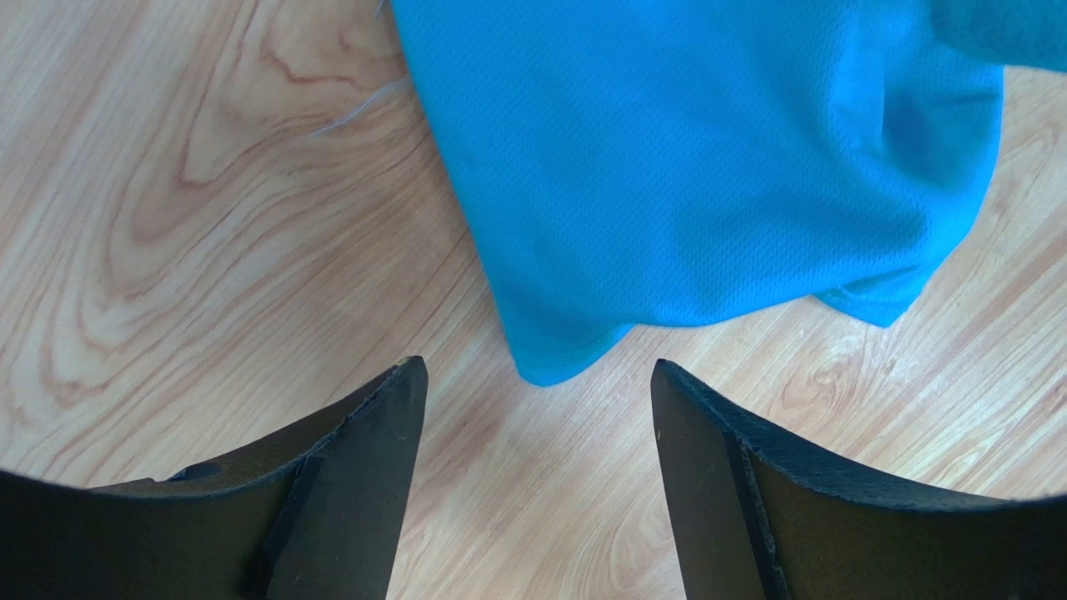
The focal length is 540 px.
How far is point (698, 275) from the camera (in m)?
0.147
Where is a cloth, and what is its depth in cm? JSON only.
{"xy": [720, 155], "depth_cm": 14.8}
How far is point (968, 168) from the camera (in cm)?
15.4
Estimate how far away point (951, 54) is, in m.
0.156
